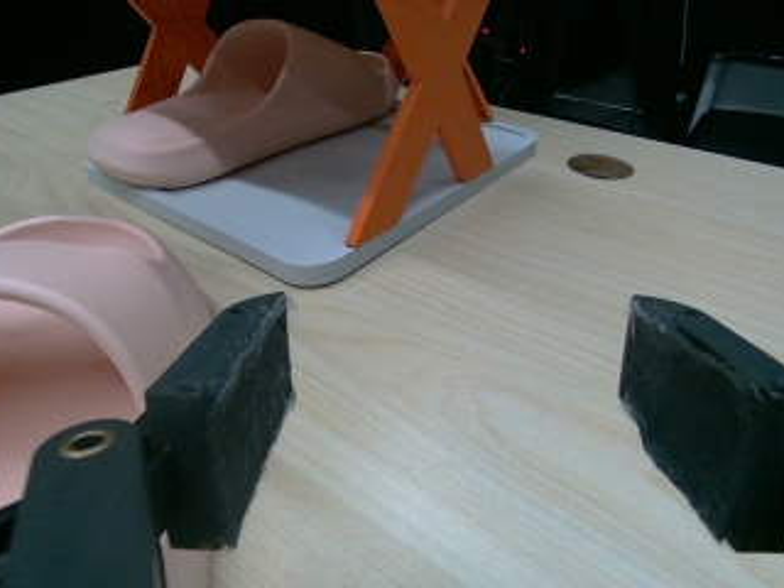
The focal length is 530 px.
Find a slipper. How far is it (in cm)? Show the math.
Position in the image: (287, 89)
Opposite edges: (89, 150), (361, 52)
Apparent size = sqrt((361 - 89)**2 + (150 - 52)**2) = 289 px
Real size ~ 21.1 cm
Distance = focal length * real size / apparent size = 530 * 21.1 / 289 = 38.7 cm
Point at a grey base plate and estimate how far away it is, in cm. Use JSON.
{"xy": [273, 214], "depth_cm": 30.9}
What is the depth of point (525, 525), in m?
0.169
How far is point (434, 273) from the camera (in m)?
0.284
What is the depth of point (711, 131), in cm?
106.3
